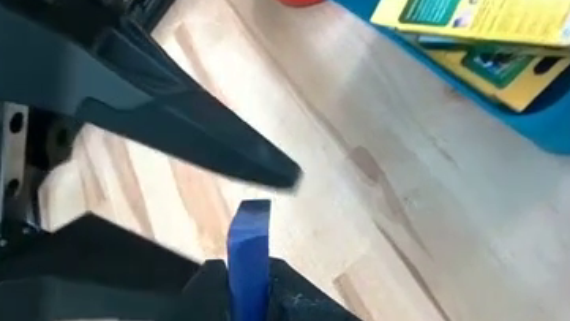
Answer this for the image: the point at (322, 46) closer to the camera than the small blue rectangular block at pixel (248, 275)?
no
